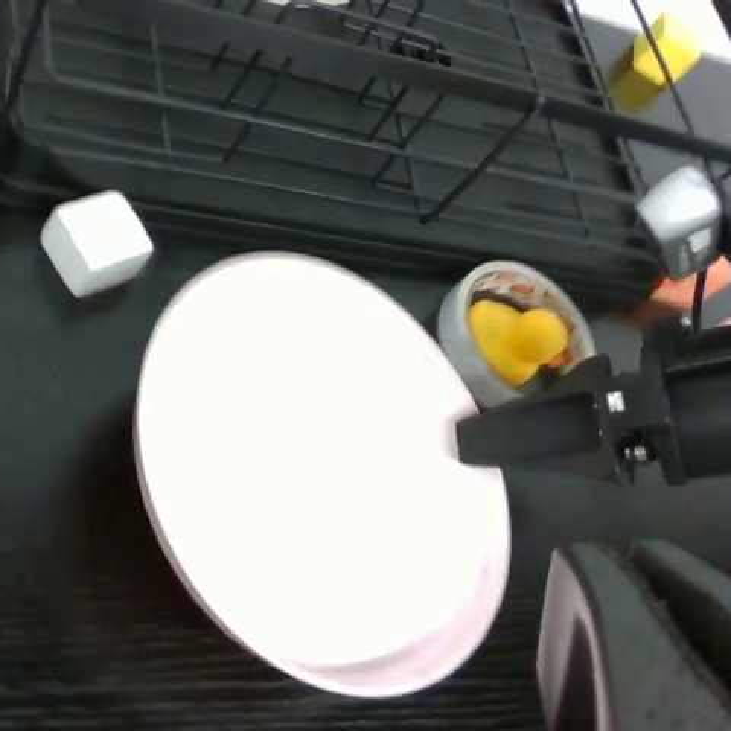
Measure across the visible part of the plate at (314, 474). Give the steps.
Actual size ≈ 18.1 cm
Edges: (233, 258), (401, 694)
Size in pixels = sqrt((401 - 233)^2 + (694 - 258)^2) = 467 px
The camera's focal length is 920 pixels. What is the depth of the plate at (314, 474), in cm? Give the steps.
Distance = focal length * actual size / size in pixels = 920 * 18.1 / 467 = 35.7 cm
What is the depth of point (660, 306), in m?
0.609
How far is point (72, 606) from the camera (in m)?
0.354
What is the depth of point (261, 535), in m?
0.364
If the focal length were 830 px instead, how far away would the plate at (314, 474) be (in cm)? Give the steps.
Distance = focal length * actual size / size in pixels = 830 * 18.1 / 467 = 32.2 cm
